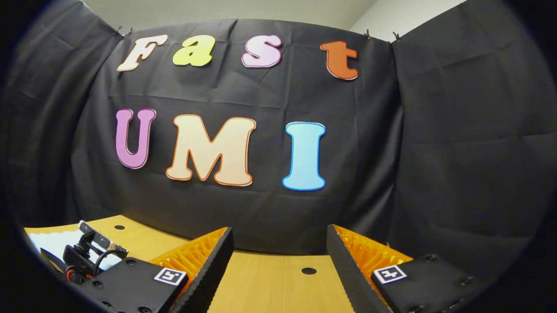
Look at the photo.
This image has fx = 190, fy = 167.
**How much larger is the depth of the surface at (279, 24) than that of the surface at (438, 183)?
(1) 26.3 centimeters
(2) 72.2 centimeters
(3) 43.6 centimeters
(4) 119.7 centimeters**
1

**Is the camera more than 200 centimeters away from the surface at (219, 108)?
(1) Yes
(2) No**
2

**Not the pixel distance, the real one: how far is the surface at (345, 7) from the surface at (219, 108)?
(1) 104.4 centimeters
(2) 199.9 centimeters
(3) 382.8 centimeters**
2

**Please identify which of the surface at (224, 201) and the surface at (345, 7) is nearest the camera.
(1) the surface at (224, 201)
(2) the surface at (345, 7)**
1

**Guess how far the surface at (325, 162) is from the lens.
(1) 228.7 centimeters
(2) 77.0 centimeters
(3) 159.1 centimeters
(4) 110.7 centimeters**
2

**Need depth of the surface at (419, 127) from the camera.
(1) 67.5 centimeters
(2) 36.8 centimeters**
1

